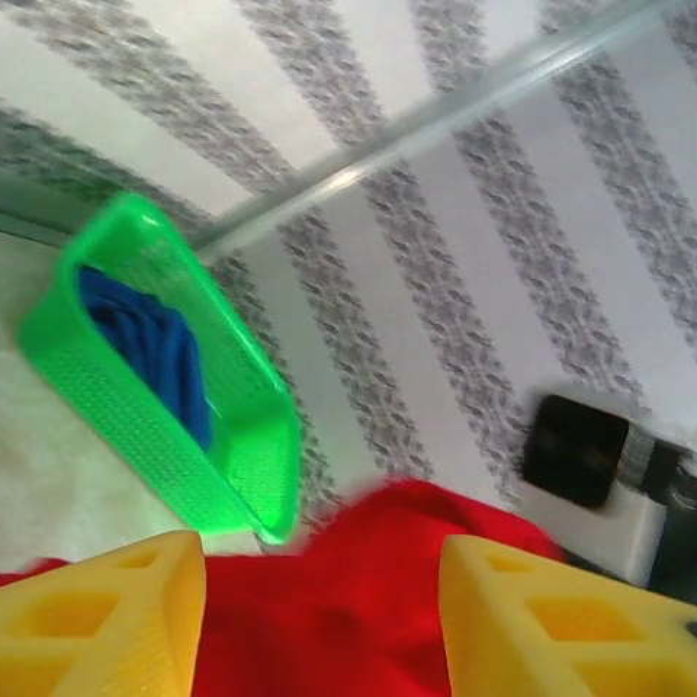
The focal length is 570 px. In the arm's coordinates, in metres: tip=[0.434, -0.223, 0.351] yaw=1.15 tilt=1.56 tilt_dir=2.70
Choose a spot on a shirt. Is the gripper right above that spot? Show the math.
Shirt: pixel (349, 581)
Going straight down, the gripper lands: left of the picture
Gap right in the picture ≈ 0.036 m
Gap up in the picture ≈ 0.028 m
Picture right, in the arm's axes = (cos(yaw), sin(yaw)) = (cos(1.15), sin(1.15)) = (0.408, 0.913)
Picture up, in the arm's axes = (-sin(yaw), cos(yaw)) = (-0.913, 0.408)
Move = gap right * picture right + gap up * picture up = 0.036 * (0.408, 0.913) + 0.028 * (-0.913, 0.408) = (-0.011, 0.044) m
Goal = tip + move = (0.434, -0.223) + (-0.011, 0.044) = (0.423, -0.179) m
Length of the move = sqrt((-0.011)^2 + 0.044^2) = 0.045 m
Lined up (within 0.02 m)? 0.045 >= 0.02, so no
